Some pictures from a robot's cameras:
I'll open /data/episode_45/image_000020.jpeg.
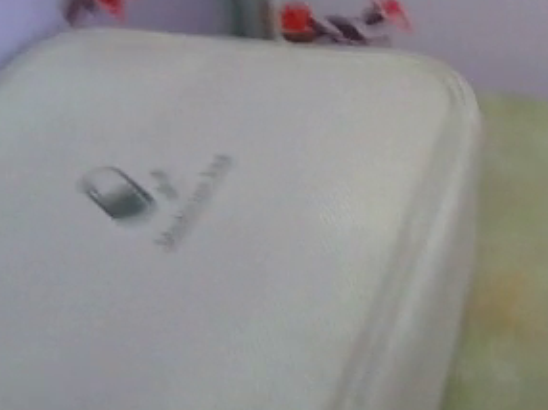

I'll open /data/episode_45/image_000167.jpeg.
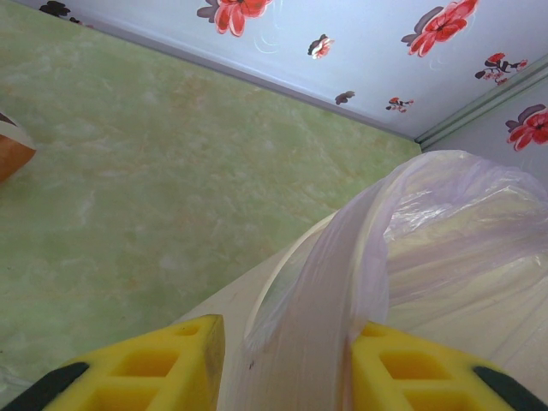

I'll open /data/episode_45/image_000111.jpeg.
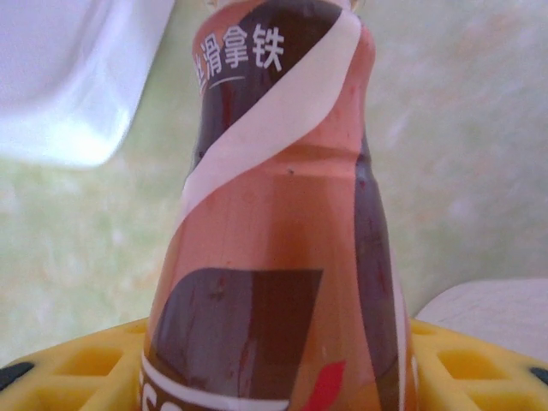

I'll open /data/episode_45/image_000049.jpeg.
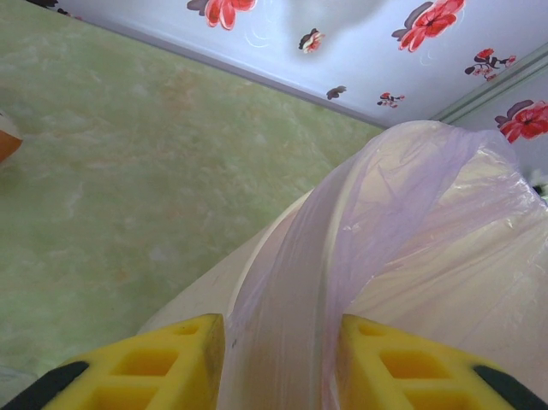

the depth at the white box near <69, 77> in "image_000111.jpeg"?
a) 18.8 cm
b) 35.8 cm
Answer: a)
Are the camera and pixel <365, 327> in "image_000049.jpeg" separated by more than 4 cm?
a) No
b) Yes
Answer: b)
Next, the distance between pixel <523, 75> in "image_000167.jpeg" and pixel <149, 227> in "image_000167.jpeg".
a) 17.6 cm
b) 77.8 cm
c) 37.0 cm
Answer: b)
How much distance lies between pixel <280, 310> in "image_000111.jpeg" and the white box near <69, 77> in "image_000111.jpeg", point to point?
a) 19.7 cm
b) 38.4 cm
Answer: a)
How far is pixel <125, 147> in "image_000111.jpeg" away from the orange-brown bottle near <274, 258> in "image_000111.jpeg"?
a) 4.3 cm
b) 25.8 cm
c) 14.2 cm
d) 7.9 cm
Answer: b)
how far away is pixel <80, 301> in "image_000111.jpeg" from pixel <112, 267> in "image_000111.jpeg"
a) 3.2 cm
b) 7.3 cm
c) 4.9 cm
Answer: a)
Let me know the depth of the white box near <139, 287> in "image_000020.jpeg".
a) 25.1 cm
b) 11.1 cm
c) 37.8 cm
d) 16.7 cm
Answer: a)
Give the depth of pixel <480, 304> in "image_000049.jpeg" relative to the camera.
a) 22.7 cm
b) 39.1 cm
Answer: a)
